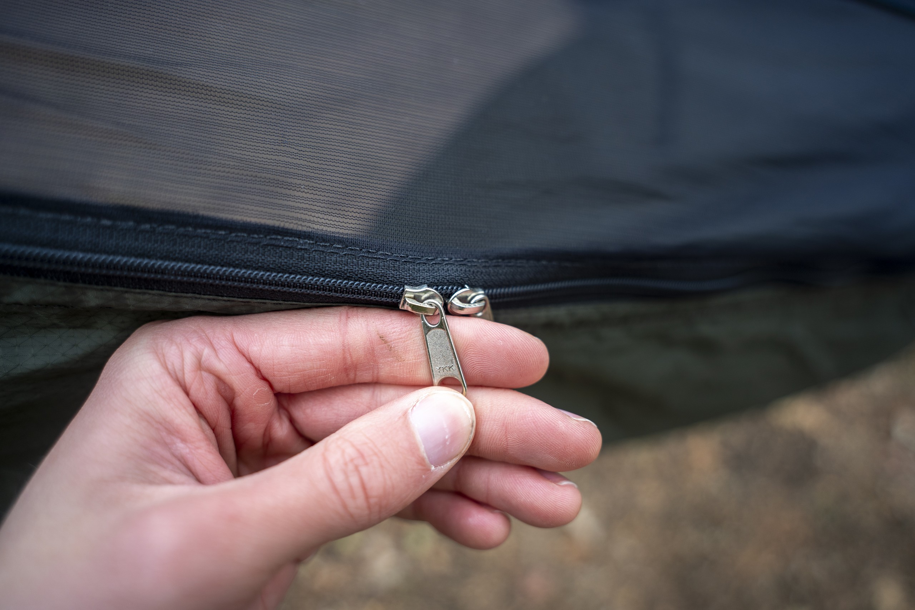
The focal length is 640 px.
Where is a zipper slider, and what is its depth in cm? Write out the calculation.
Pixel: (440, 328)
Endpoints: (437, 291), (465, 395)
Size in pixels = √((465 − 437)² + (395 − 291)²) = 108 px
Actual size ≈ 2.4 cm
Distance = focal length × actual size ÷ size in pixels = 640 × 2.4 ÷ 108 = 14.2 cm
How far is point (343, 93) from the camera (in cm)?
14.3
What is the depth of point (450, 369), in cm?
14.5
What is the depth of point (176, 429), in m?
0.13
